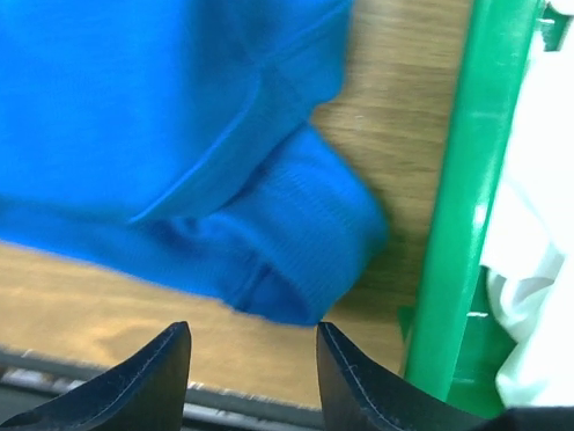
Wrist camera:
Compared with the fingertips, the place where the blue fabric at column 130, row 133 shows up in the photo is higher.
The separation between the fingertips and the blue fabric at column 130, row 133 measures 3 in.
